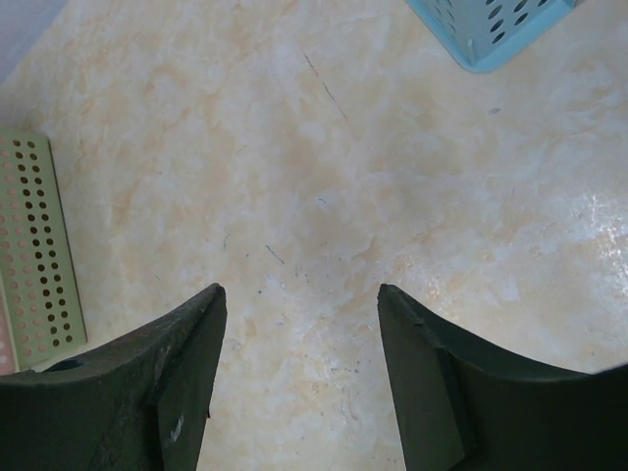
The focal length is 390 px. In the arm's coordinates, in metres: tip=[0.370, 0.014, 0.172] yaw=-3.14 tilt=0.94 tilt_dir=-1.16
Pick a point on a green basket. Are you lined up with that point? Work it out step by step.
Green basket: pixel (42, 326)
Going straight down, the gripper lands at: (405, 260)
Error right in the picture: about -0.398 m
Error up in the picture: about -0.091 m
Picture right, in the arm's axes = (cos(yaw), sin(yaw)) = (cos(-3.14), sin(-3.14)) = (-1.000, -0.002)
Picture up, in the arm's axes = (-sin(yaw), cos(yaw)) = (0.002, -1.000)
Move = error right * picture right + error up * picture up = -0.398 * (-1.000, -0.002) + (-0.091) * (0.002, -1.000) = (0.398, 0.092) m
Goal = tip + move = (0.370, 0.014) + (0.398, 0.092) = (0.768, 0.106) m
Distance to move = sqrt(0.398^2 + 0.092^2) = 0.408 m
Lined up (within 0.02 m)? 0.408 >= 0.02, so no
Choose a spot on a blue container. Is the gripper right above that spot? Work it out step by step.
Blue container: pixel (483, 33)
Going straight down, the gripper lands at: (405, 260)
Error right in the picture: about 0.053 m
Error up in the picture: about 0.138 m
Picture right, in the arm's axes = (cos(yaw), sin(yaw)) = (cos(-3.14), sin(-3.14)) = (-1.000, -0.002)
Picture up, in the arm's axes = (-sin(yaw), cos(yaw)) = (0.002, -1.000)
Move = error right * picture right + error up * picture up = 0.053 * (-1.000, -0.002) + 0.138 * (0.002, -1.000) = (-0.053, -0.138) m
Goal = tip + move = (0.370, 0.014) + (-0.053, -0.138) = (0.317, -0.124) m
Distance to move = sqrt((-0.053)^2 + (-0.138)^2) = 0.148 m
Lined up (within 0.02 m)? 0.148 >= 0.02, so no
